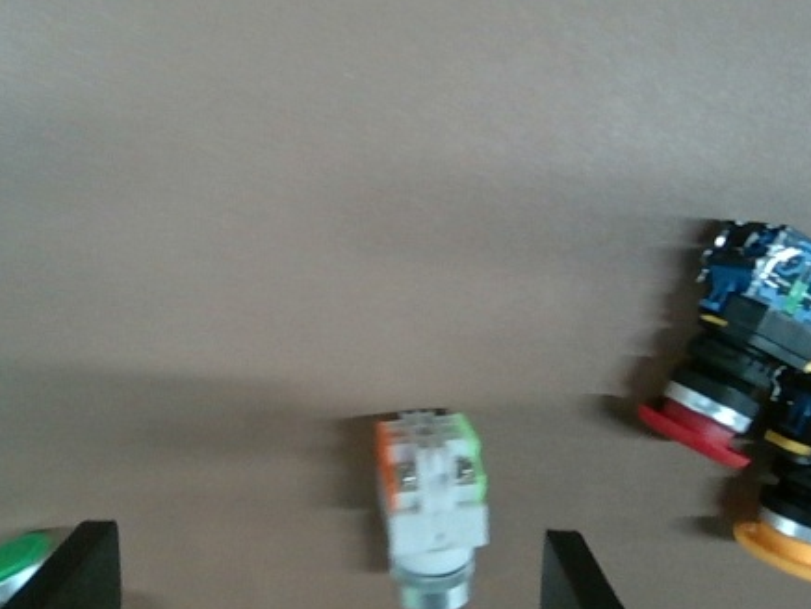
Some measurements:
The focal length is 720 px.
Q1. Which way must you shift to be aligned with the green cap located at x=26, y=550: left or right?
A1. left

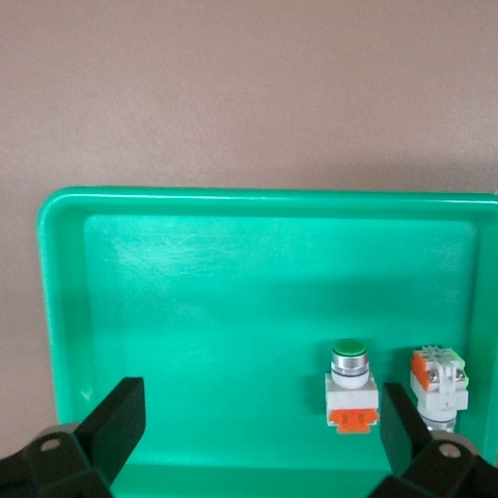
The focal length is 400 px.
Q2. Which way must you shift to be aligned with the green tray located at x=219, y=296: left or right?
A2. left

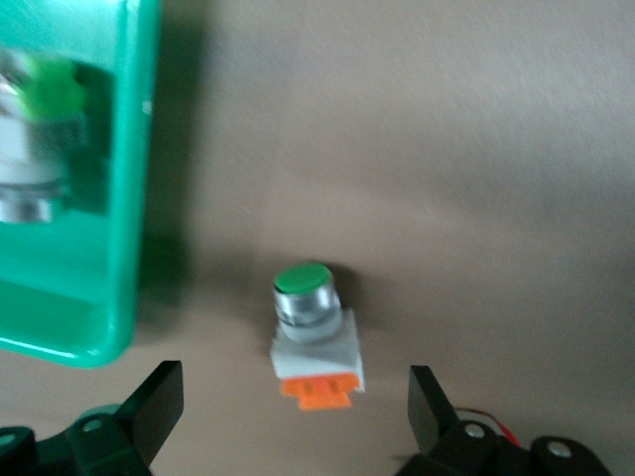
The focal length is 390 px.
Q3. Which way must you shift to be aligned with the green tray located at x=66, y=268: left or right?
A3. left

